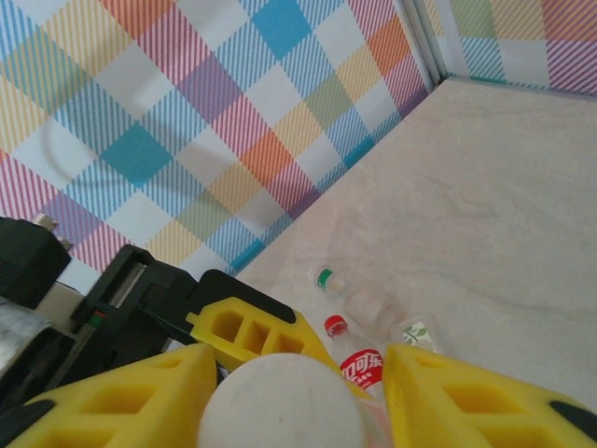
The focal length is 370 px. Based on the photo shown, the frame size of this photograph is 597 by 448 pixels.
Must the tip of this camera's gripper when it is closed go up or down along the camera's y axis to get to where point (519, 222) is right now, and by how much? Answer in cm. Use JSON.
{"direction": "up", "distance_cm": 3.9}

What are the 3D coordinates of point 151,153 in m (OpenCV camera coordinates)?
(-0.253, -0.127, 0.647)

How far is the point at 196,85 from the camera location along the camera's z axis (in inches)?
24.89

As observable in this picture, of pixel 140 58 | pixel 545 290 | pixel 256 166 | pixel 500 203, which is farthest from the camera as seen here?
pixel 256 166

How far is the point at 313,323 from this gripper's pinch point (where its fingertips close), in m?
0.51

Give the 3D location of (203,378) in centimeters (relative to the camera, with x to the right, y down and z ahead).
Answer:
(-2.1, 3.5, 8.3)

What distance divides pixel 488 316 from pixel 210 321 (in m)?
0.42

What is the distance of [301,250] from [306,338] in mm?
566

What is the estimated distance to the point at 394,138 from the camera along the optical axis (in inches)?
29.88

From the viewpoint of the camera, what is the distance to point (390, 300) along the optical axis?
51.1 cm

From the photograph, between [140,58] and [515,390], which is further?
[140,58]

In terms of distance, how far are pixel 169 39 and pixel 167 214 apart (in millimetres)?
307

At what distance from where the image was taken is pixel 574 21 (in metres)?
0.52

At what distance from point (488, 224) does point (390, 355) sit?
0.50 m

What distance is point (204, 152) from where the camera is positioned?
0.69 m

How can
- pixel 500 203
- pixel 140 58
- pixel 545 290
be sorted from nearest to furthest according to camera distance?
1. pixel 545 290
2. pixel 500 203
3. pixel 140 58

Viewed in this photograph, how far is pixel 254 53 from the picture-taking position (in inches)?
25.63

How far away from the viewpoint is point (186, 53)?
60.4cm

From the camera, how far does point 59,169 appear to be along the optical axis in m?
0.59

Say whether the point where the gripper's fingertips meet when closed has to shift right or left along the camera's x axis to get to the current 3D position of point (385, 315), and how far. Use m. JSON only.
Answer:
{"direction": "right", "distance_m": 0.119}

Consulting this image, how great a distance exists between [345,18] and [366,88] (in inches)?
5.73

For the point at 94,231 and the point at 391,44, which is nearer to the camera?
the point at 94,231

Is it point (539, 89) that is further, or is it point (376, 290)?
point (539, 89)

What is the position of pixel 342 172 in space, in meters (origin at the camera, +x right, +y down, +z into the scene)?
(0.113, -0.124, 0.854)

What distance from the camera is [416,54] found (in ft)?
2.63

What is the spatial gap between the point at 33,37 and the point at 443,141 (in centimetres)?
67.4

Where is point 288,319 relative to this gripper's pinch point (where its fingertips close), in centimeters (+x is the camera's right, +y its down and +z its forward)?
(-0.4, 0.1, 4.7)
